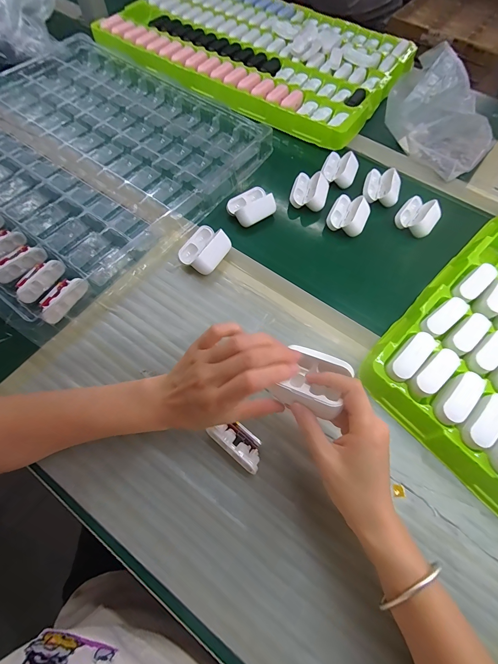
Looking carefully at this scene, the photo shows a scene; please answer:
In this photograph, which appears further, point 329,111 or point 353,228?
point 329,111

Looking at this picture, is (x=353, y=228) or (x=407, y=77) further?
(x=407, y=77)

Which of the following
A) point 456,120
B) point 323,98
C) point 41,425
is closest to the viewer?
point 41,425

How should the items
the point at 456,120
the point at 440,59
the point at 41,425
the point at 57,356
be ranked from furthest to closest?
the point at 456,120, the point at 440,59, the point at 57,356, the point at 41,425

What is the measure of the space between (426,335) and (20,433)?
0.400m

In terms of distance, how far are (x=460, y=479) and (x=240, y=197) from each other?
439mm

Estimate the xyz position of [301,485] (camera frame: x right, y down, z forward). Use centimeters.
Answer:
(5.0, 14.7, 27.5)

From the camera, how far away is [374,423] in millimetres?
218

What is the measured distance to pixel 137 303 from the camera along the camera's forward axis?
0.359m

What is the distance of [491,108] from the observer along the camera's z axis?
22.37 inches

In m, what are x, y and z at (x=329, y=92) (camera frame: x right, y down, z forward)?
(0.155, -0.460, 0.552)

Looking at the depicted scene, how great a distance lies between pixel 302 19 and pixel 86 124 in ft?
1.897

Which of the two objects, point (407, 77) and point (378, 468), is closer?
point (378, 468)

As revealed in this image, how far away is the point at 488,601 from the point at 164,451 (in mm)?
318

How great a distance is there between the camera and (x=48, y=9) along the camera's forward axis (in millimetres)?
576

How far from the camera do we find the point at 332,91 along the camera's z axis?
0.553 m

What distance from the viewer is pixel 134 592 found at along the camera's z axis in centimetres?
35.3

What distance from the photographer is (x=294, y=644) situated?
9.24 inches

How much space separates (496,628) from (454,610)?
0.316 ft

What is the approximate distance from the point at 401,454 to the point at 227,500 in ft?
0.599

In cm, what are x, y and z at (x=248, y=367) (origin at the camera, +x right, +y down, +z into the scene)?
(-0.1, 2.6, 20.9)

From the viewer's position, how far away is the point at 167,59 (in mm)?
569

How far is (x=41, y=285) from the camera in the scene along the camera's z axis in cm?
35.3
